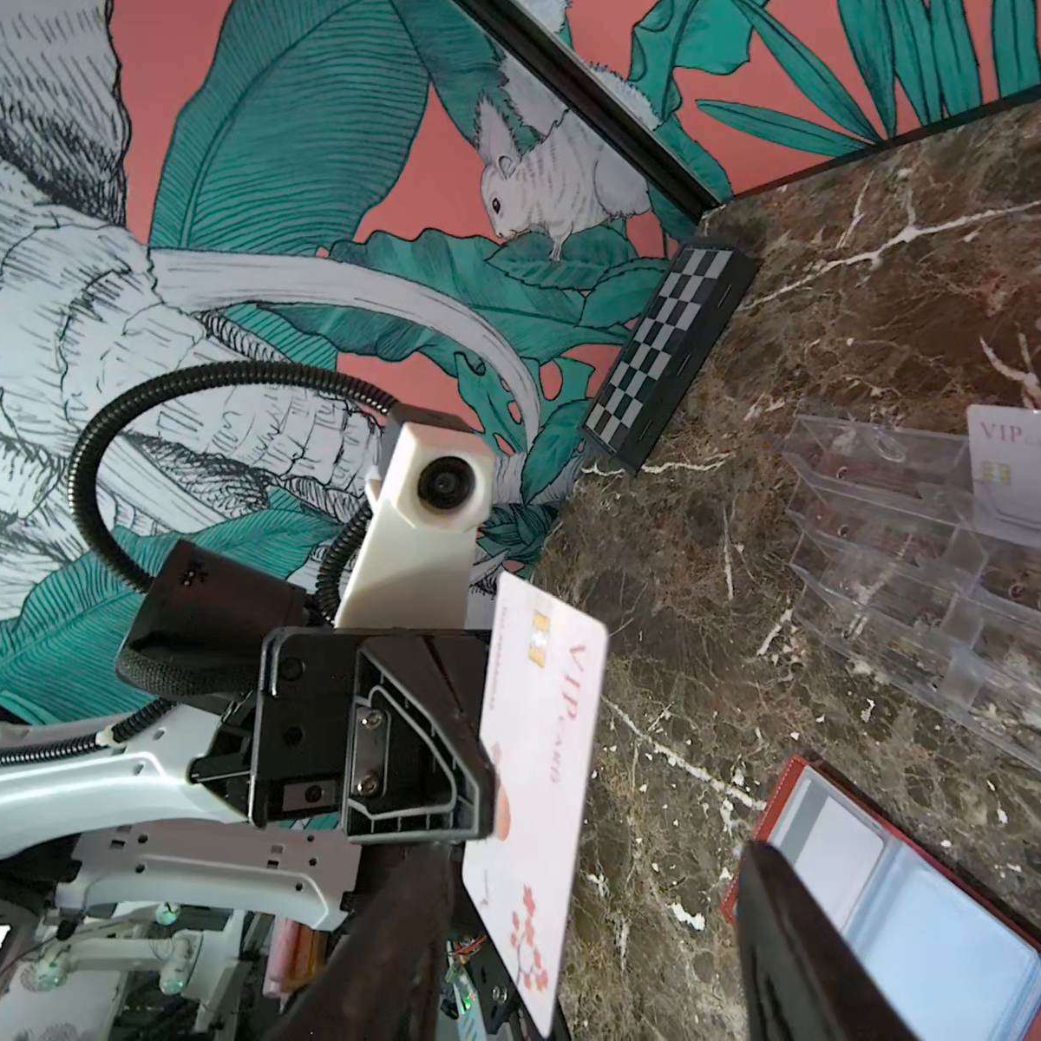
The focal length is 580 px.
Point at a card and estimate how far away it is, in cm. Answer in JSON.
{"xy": [544, 681], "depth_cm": 13.5}
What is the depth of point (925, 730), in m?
0.311
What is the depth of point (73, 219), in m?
0.564
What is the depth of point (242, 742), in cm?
29.8
